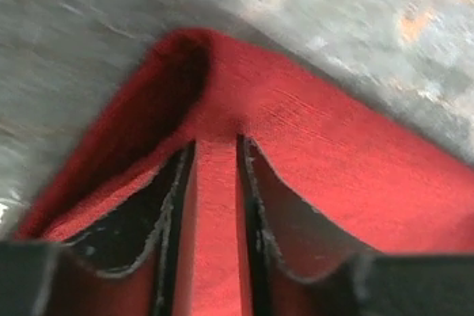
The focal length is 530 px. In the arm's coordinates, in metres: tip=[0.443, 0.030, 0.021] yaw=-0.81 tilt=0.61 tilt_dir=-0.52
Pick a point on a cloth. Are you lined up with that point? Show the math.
Cloth: pixel (205, 86)
Spot straight below the gripper: (201, 132)
Error right in the image ≈ 0.002 m
Error up in the image ≈ 0.018 m
Image right, in the arm's axes = (cos(yaw), sin(yaw)) = (cos(-0.81), sin(-0.81)) = (0.689, -0.724)
Image up, in the arm's axes = (-sin(yaw), cos(yaw)) = (0.724, 0.689)
Move = error right × image right + error up × image up = 0.002 × (0.689, -0.724) + 0.018 × (0.724, 0.689) = (0.014, 0.011) m
New position = tip + move = (0.443, 0.030) + (0.014, 0.011) = (0.457, 0.041) m
Length of the move = √(0.014² + 0.011²) = 0.018 m
Lined up (within 0.02 m)? 0.018 < 0.02, so yes
